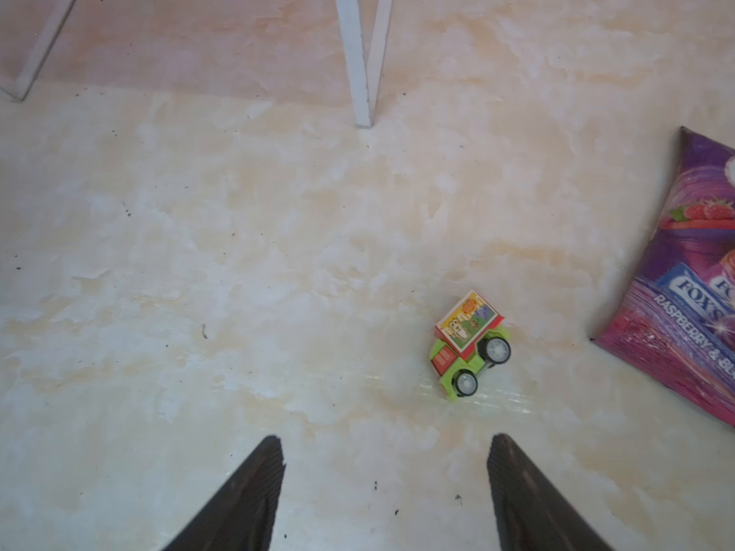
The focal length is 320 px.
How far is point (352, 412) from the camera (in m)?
0.19
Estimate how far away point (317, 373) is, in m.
0.19
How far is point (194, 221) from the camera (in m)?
0.22
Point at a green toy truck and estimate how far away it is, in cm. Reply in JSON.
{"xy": [470, 348], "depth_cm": 16.7}
